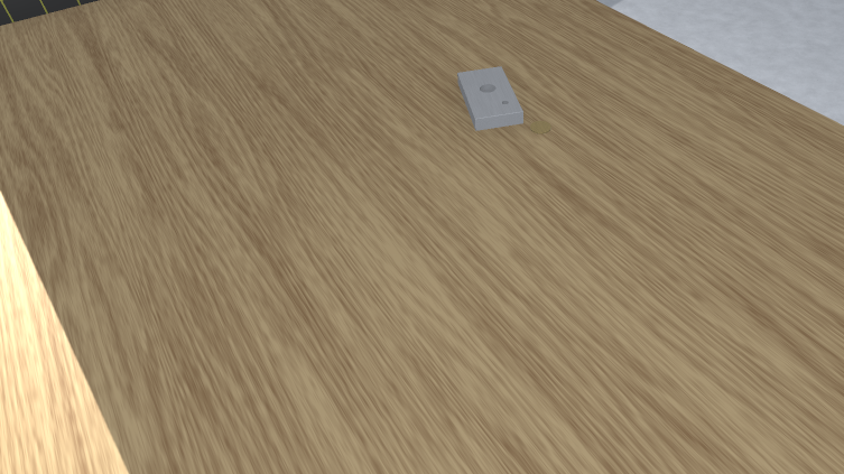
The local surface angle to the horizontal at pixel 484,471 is 0 degrees.
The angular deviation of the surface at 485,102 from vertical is 90 degrees.
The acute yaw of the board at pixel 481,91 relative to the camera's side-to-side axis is 82 degrees.
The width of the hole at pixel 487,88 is 0.02 m.
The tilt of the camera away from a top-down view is 48 degrees.
